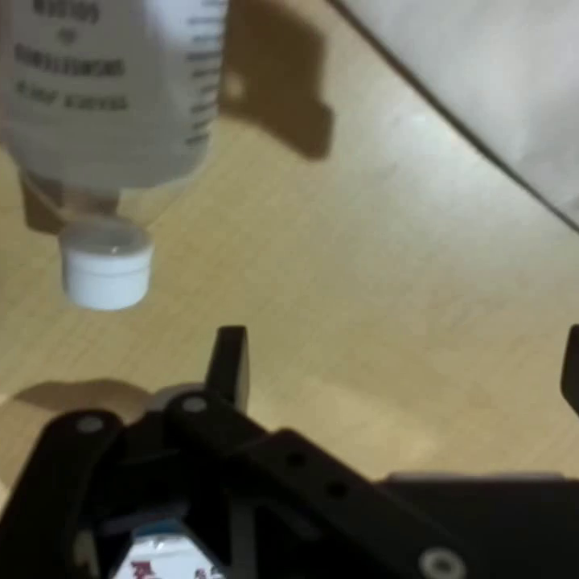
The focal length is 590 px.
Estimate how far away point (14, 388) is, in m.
0.28
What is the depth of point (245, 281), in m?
0.27
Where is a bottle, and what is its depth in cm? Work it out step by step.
Pixel: (105, 81)
Endpoints: (10, 154), (205, 154)
Size in pixels = 205 - 10 = 195 px
Real size ≈ 5.7 cm
Distance from the camera = focal length * real size / size in pixels = 590 * 5.7 / 195 = 17.2 cm
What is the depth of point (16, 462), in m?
0.31
